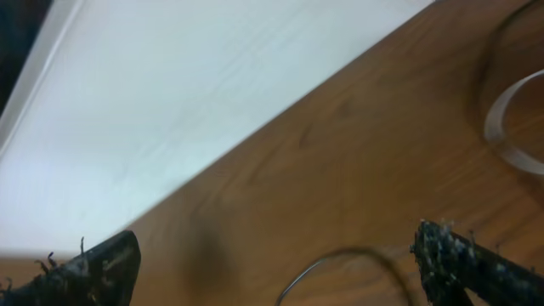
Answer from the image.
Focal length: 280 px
farther from lens, the spot at pixel <277, 218> or the spot at pixel <170, 129>:
spot at pixel <170, 129>
3D dist the spot at pixel <170, 129> to the spot at pixel <17, 170> (cm):
36.2
farther of the spot at pixel <343, 27> and the spot at pixel <300, 140>:
spot at pixel <300, 140>
the spot at pixel <17, 170> observed depth (cm):
59.3
camera depth of the spot at pixel <224, 86> (cm):
48.0
